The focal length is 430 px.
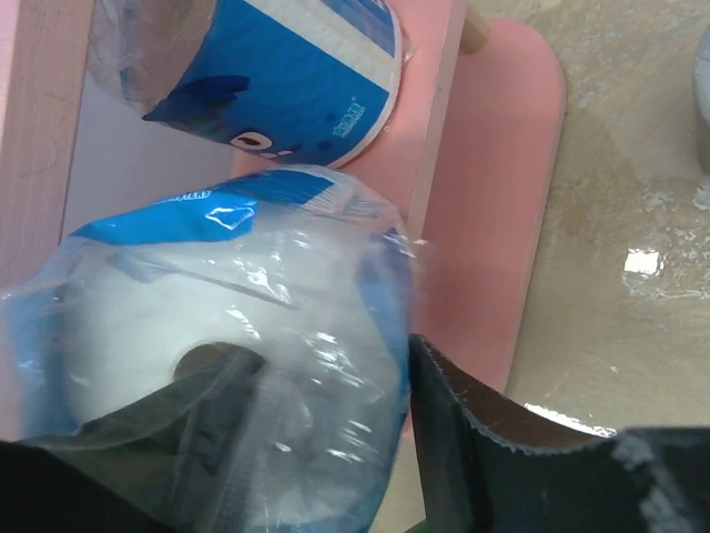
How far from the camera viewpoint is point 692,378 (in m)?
0.294

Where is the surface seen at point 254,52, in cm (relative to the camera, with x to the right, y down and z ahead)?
(-4.3, -8.8, 17.4)

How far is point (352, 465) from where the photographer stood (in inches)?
5.18

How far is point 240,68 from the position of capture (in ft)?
0.574

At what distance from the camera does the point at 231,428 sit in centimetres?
10.2

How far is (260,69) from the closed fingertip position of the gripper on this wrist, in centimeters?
11.8

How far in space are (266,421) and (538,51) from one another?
0.367 meters

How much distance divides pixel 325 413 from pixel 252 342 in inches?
1.22

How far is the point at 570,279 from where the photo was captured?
1.154 feet

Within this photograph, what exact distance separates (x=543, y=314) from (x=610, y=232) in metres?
0.084

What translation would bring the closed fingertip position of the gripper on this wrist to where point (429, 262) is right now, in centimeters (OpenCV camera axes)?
(7.2, -3.1, 26.3)

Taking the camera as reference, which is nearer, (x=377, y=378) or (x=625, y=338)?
(x=377, y=378)

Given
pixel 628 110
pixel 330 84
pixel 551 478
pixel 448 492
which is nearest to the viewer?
pixel 551 478

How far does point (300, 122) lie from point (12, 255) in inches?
5.34

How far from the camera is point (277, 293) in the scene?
13.0 cm

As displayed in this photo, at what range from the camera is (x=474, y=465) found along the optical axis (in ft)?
0.216

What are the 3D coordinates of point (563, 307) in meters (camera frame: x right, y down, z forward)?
(0.165, 0.030, 0.354)

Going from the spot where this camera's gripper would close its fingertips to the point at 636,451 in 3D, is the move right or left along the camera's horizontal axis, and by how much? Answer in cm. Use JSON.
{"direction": "right", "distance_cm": 3.0}

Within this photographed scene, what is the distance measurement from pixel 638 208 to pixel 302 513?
32.3 centimetres

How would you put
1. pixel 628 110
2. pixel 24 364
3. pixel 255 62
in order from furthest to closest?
pixel 628 110, pixel 255 62, pixel 24 364

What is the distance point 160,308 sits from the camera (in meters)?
0.128

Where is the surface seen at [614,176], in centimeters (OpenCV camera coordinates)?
(19.8, -7.4, 33.6)

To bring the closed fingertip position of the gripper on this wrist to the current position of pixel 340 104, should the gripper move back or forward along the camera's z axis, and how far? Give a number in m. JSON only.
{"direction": "forward", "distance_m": 0.063}

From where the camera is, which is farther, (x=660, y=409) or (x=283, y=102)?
(x=660, y=409)

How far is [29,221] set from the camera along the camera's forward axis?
0.109 meters

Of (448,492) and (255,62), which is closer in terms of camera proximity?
(448,492)

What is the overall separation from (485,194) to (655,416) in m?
0.212
